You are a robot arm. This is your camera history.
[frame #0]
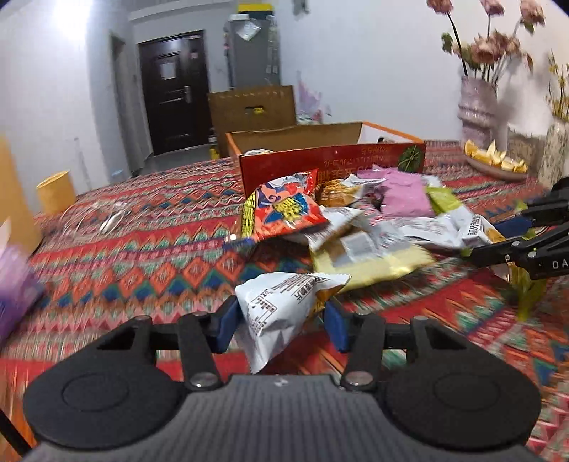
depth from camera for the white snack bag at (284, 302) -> roughly 5.2 inches
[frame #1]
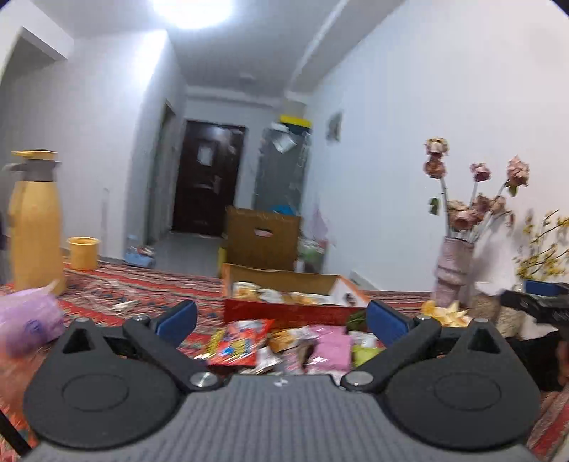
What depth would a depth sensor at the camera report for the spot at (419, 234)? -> roughly 45.4 inches
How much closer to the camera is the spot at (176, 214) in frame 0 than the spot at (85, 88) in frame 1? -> 66.1 inches
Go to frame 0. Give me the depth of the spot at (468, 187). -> roughly 15.7 inches
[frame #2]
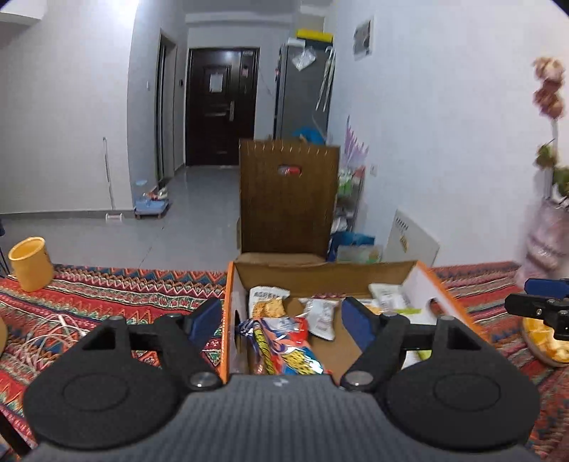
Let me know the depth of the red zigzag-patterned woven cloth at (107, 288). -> roughly 15.7 inches
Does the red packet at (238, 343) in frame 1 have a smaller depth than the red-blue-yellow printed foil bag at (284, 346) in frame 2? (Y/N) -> N
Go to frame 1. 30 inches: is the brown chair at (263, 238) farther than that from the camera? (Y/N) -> Y
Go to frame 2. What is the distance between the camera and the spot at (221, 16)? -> roughly 119.0 inches
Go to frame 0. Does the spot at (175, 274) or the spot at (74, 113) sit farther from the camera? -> the spot at (74, 113)
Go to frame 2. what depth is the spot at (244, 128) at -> roughly 165.9 inches
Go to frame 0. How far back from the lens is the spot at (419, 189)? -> roughly 12.3 inches
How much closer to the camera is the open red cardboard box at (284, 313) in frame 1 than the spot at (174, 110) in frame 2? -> 116.4 inches
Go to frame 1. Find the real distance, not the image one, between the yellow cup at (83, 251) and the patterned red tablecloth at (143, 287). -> roughly 8.7 inches
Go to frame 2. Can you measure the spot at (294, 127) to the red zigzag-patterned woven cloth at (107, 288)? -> roughly 103.9 inches
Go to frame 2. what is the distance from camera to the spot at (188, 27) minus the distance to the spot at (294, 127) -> roughly 19.5 inches
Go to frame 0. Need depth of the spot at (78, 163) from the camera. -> roughly 79.3 inches
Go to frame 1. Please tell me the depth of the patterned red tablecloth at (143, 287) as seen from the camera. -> roughly 23.3 inches
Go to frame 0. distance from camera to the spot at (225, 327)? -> roughly 4.3 inches
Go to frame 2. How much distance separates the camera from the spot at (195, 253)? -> roughly 76.0 inches
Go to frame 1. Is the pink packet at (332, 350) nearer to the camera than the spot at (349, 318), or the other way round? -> the pink packet at (332, 350)
